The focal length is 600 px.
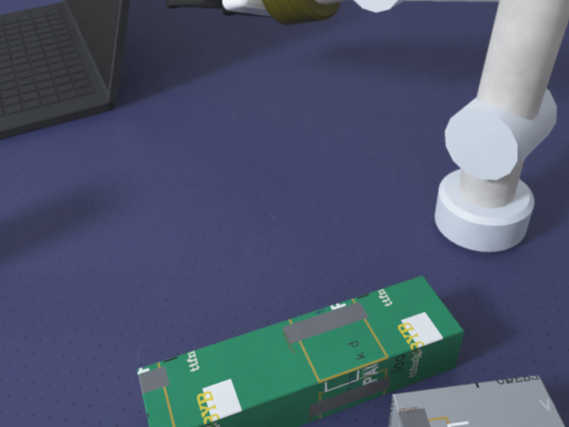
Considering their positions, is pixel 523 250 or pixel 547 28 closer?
pixel 547 28

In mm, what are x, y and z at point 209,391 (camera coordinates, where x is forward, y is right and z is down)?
(335, -42, 99)

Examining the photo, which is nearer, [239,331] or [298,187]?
[239,331]

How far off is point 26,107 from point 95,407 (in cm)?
38.1

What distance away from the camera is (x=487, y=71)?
0.387m

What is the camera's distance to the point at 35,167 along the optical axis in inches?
22.55

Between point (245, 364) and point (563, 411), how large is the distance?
7.59 inches

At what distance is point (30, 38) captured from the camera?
0.763m

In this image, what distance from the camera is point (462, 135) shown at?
1.351 ft

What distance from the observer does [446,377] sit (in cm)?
38.0

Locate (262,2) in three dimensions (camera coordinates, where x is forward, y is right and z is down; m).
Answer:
(0.488, -0.018, -0.173)

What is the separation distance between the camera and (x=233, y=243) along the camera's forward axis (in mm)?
481

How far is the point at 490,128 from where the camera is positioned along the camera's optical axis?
1.290 ft

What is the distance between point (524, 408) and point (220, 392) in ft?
0.530

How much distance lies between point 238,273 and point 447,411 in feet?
0.650

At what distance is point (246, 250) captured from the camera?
474mm
